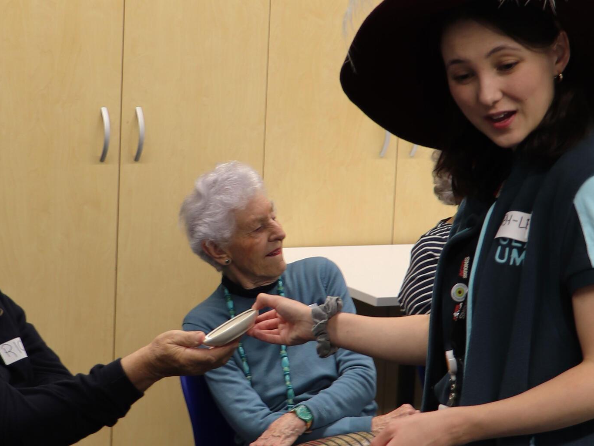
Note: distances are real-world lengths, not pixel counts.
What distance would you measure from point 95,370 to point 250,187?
697mm

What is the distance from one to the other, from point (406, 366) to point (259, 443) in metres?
0.88

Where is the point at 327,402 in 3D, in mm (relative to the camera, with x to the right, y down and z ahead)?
(76, 441, 2063)

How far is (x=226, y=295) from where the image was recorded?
223 cm

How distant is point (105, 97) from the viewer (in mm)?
2928

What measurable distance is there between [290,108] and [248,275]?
123 cm

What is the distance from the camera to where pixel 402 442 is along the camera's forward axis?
104 cm

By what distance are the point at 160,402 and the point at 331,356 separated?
122cm

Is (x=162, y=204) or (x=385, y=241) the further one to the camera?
(x=385, y=241)

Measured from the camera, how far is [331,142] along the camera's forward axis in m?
3.44

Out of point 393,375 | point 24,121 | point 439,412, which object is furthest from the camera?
point 393,375

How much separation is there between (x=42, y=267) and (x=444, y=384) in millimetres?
2049

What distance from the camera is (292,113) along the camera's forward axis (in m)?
3.33

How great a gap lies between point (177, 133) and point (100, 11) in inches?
19.9

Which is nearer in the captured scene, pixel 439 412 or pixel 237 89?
pixel 439 412

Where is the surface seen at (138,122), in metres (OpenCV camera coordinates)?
(-0.57, -0.36, 2.98)

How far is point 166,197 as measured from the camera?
308 cm

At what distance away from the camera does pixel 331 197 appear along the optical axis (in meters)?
3.49

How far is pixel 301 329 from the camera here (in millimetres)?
1508

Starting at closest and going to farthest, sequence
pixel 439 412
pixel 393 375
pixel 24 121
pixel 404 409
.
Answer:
pixel 439 412 < pixel 404 409 < pixel 24 121 < pixel 393 375

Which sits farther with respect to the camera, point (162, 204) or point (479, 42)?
point (162, 204)

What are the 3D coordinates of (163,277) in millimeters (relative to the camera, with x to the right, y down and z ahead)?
(-501, 204, 3135)

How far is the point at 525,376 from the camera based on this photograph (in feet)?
3.42
